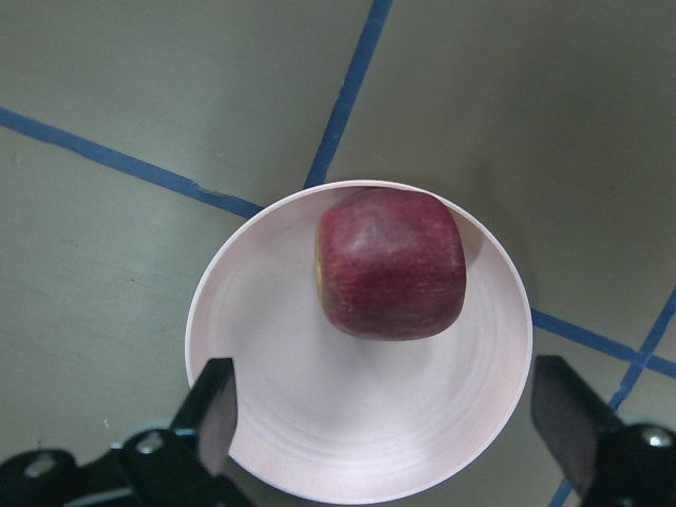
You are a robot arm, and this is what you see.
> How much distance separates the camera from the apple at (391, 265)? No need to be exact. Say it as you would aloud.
Two hundred fifteen millimetres
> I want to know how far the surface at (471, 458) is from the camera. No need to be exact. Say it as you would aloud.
Three hundred millimetres
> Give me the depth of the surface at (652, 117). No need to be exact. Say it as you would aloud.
Two hundred eighty-four millimetres
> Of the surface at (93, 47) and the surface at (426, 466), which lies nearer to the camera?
The surface at (93, 47)
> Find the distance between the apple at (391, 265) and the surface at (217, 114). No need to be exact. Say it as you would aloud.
One hundred thirty-four millimetres
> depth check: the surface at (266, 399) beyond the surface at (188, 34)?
Yes
